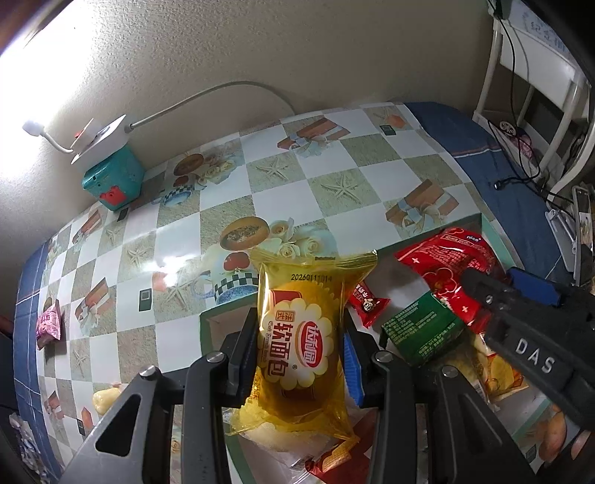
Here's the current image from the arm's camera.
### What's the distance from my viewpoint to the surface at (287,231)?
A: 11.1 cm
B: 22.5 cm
B: 22.5 cm

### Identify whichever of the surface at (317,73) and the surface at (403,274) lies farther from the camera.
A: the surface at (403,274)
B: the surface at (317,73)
B: the surface at (317,73)

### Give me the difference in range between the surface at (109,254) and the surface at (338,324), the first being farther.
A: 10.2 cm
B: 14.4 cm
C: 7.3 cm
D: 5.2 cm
B: 14.4 cm

